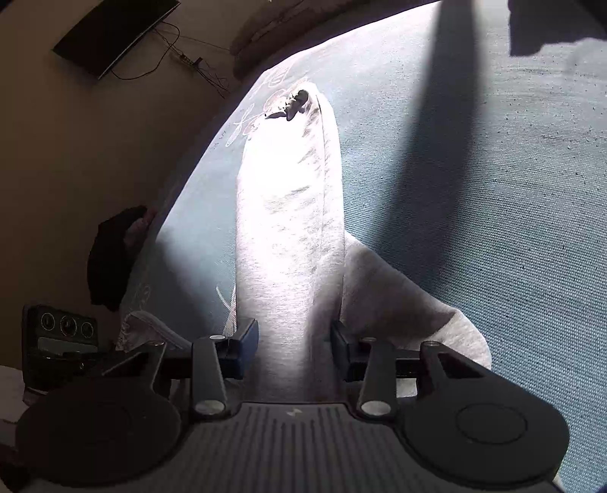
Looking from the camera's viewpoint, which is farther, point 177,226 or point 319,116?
point 177,226

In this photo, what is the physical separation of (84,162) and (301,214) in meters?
1.607

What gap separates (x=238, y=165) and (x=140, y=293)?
0.347 m

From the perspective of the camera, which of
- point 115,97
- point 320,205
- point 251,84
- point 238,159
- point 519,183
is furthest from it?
point 115,97

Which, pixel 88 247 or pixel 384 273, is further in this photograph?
pixel 88 247

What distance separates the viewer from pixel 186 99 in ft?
4.590

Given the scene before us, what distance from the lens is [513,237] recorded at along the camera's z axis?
0.115 m

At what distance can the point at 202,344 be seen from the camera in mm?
91

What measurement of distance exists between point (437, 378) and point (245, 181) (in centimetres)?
24.3

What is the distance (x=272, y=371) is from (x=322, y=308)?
4.4 centimetres

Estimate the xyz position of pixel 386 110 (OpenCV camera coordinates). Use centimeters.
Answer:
(8.7, -14.2, 23.2)

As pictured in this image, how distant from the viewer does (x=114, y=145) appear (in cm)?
125.5

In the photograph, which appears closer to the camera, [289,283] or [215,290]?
[289,283]

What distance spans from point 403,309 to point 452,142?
0.429 feet

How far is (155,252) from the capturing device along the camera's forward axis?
1.863 ft

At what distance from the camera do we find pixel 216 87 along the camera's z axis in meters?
1.467

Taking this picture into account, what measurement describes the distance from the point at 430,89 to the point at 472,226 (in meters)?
0.156

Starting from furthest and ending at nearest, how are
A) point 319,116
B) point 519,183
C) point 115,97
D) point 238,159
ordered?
point 115,97 > point 238,159 > point 319,116 > point 519,183

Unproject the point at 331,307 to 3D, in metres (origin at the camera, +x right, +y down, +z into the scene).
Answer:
(0.019, 0.024, 0.143)

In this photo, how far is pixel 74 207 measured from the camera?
1.210 metres

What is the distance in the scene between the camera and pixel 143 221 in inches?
28.24

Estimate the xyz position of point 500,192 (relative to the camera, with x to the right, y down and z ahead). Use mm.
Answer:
(120, -40, 128)

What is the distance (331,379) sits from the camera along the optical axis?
12.2 cm
